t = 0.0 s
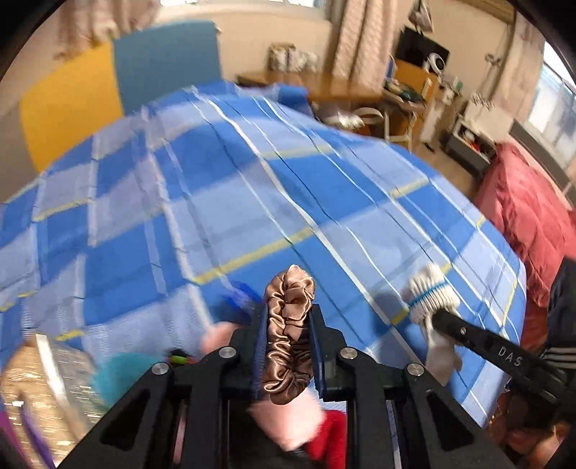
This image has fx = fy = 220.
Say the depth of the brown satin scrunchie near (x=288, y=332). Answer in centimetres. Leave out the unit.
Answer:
10.7
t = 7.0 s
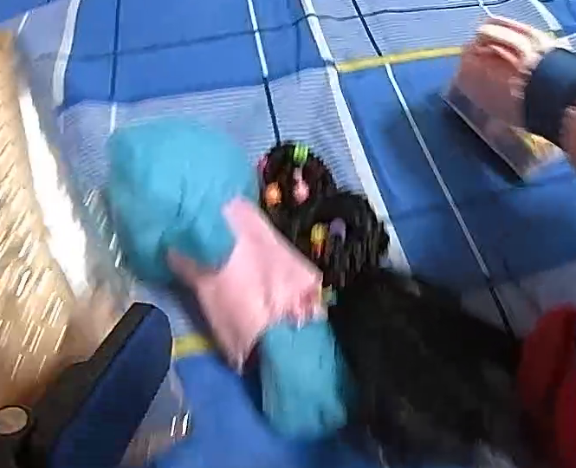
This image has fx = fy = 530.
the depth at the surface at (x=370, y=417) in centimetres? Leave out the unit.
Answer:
19.6
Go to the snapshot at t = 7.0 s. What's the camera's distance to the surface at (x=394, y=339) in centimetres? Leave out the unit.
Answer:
20.7
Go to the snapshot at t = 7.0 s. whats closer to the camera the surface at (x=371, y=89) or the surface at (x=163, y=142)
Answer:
surface at (x=163, y=142)
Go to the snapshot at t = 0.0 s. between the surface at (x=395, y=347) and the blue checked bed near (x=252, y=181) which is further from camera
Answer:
blue checked bed near (x=252, y=181)
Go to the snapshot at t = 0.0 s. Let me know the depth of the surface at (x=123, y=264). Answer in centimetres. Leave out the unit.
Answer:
24.3
